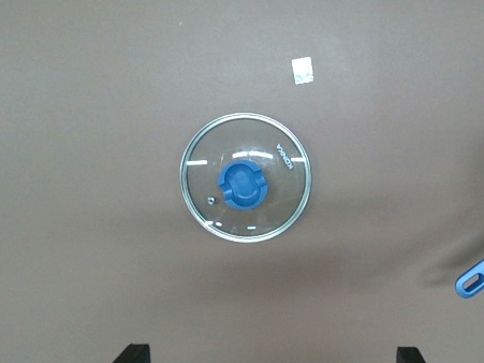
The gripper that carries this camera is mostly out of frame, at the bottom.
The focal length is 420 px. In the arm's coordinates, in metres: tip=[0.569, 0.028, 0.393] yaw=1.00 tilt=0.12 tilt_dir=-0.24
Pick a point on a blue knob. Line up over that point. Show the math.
Blue knob: pixel (242, 182)
Where the gripper would land: (282, 184)
Gap right in the picture ≈ -0.048 m
Gap up in the picture ≈ 0.013 m
Picture right, in the arm's axes = (cos(yaw), sin(yaw)) = (cos(1.00), sin(1.00)) = (0.540, 0.841)
Picture up, in the arm's axes = (-sin(yaw), cos(yaw)) = (-0.841, 0.540)
Move = gap right × picture right + gap up × picture up = -0.048 × (0.540, 0.841) + 0.013 × (-0.841, 0.540) = (-0.037, -0.033) m
Goal = tip + move = (0.569, 0.028) + (-0.037, -0.033) = (0.532, -0.005) m
Distance to move = √((-0.037)² + (-0.033)²) = 0.050 m
Already lined up (within 0.02 m)? 0.050 ≥ 0.02, so no
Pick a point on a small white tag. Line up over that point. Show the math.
Small white tag: pixel (302, 66)
Where the gripper would land: (282, 184)
Gap right in the picture ≈ 0.030 m
Gap up in the picture ≈ 0.151 m
Picture right, in the arm's axes = (cos(yaw), sin(yaw)) = (cos(1.00), sin(1.00)) = (0.540, 0.841)
Picture up, in the arm's axes = (-sin(yaw), cos(yaw)) = (-0.841, 0.540)
Move = gap right × picture right + gap up × picture up = 0.030 × (0.540, 0.841) + 0.151 × (-0.841, 0.540) = (-0.111, 0.107) m
Goal = tip + move = (0.569, 0.028) + (-0.111, 0.107) = (0.458, 0.135) m
Distance to move = √((-0.111)² + 0.107²) = 0.154 m
Already lined up (within 0.02 m)? 0.154 ≥ 0.02, so no
